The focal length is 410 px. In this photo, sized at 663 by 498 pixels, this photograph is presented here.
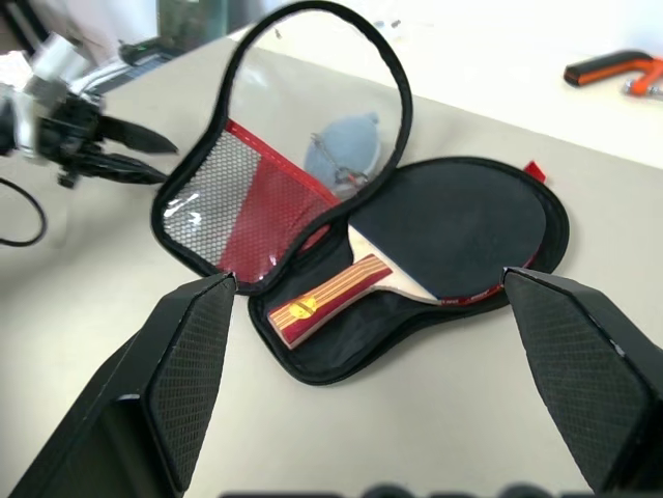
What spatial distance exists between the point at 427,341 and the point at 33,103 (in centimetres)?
37.0

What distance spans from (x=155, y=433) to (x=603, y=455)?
0.073 metres

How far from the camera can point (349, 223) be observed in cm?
33.4

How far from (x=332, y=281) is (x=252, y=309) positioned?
6.3 cm

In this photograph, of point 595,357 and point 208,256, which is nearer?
point 595,357

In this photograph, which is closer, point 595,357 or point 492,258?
point 595,357

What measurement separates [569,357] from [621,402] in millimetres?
14

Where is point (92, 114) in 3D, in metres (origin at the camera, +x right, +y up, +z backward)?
(-0.216, 0.124, -0.378)

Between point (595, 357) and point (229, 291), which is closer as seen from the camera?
point (595, 357)

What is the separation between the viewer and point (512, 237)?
0.964 ft

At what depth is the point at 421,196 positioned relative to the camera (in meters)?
0.340

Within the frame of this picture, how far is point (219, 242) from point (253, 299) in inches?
2.02

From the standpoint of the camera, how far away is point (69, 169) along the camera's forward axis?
14.99 inches

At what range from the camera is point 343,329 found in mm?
276

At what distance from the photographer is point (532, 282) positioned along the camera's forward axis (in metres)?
0.092

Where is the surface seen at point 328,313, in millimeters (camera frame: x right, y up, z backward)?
(2, -43, -274)

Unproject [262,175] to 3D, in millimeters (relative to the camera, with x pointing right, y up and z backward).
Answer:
(-51, 59, -335)

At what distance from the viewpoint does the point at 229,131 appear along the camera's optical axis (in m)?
0.333

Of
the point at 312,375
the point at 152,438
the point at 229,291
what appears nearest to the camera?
the point at 152,438

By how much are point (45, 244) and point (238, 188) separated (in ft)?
0.844

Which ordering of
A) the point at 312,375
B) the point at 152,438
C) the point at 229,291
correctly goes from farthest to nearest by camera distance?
the point at 312,375
the point at 229,291
the point at 152,438

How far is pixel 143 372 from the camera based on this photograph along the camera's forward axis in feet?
0.204

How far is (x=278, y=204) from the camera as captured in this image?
0.331 meters
